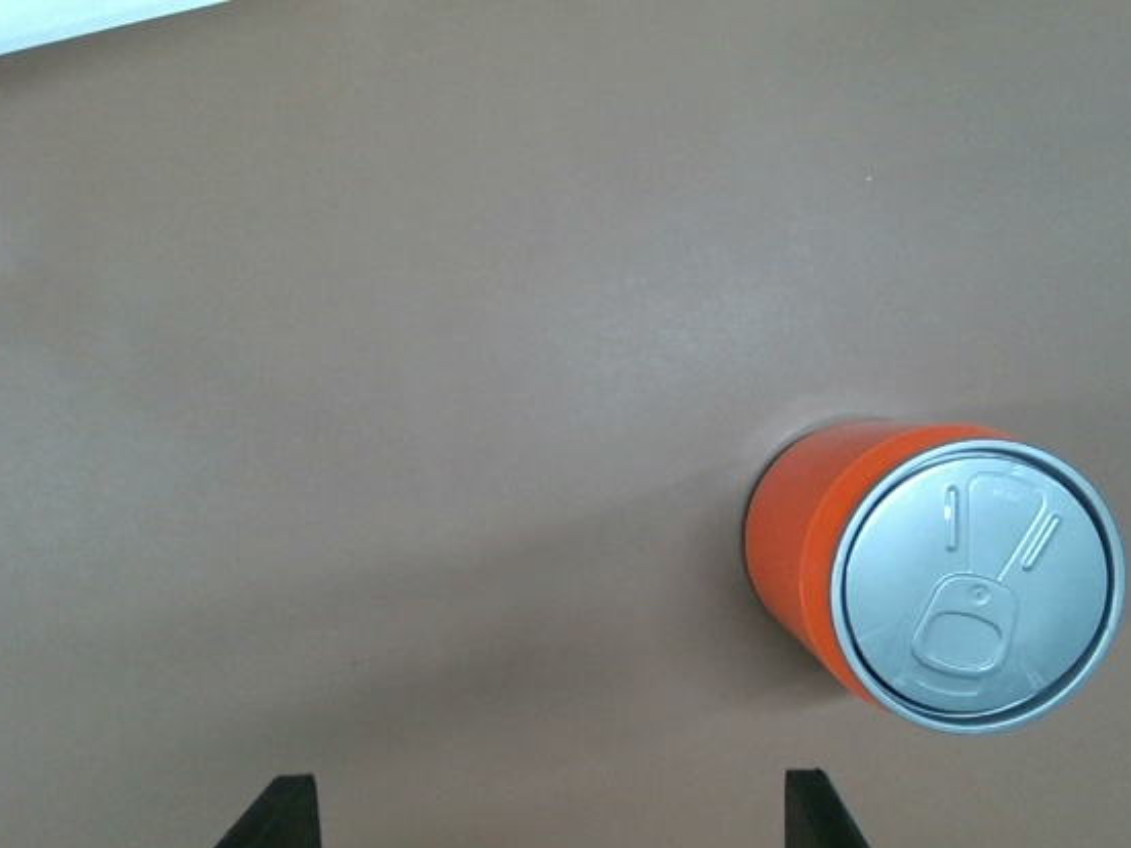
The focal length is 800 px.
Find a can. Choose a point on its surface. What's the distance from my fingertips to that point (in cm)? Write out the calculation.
Where the fingertips would meet: at (553, 783), depth ≈ 16.4 cm
Can: at (943, 562), depth ≈ 43.6 cm
Forward = object depth - fingertip depth = 43.6 - 16.4 = 27.2 cm
Right of the fingertips ≈ 19.7 cm
Down from the fingertips ≈ -2.3 cm
Distance = √(forward² + right² + down²) = √(27.2² + 19.7² + (-2.3)²) = 33.7 cm
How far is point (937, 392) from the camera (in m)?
0.624
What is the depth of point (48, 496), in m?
0.626
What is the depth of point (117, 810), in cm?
65.5
